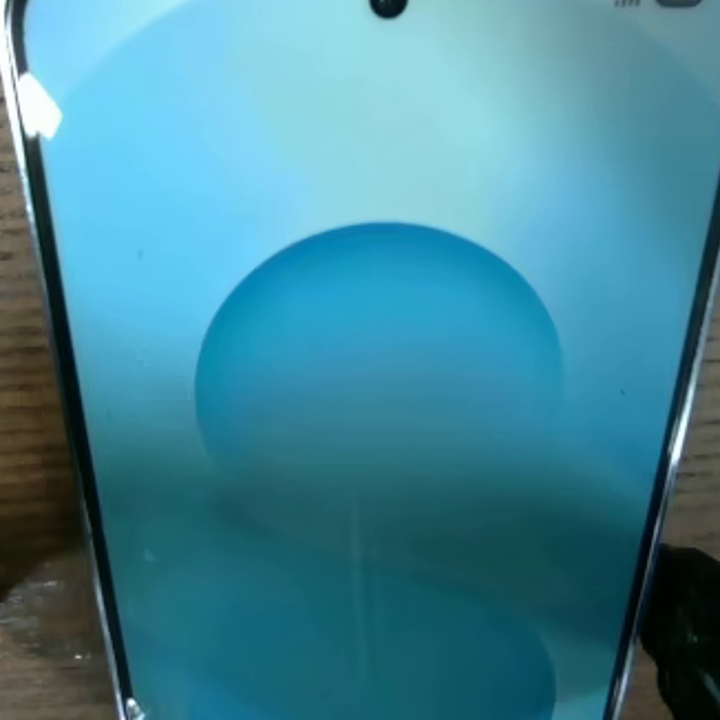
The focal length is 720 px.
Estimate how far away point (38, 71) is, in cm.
6.6
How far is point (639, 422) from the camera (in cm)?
8.1
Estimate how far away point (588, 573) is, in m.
0.09
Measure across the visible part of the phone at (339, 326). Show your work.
True size ≈ 7.0 cm
Endpoints: (51, 328), (702, 325)
Size in pixels = √((702 - 51)² + (328 - 325)²) = 651 px
